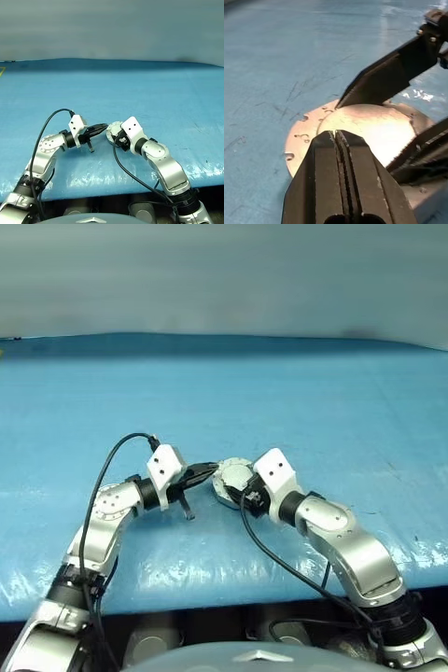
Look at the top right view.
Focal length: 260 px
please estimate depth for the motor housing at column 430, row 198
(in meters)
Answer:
Its depth is about 0.125m.
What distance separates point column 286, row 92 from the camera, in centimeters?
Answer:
Roughly 27.2cm.
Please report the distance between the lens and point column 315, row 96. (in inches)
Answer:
10.4in.
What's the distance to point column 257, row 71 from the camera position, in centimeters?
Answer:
Maybe 31.6cm.
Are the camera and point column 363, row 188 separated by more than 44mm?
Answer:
yes
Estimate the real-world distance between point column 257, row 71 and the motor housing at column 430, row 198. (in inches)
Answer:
Somewhere around 10.0in.
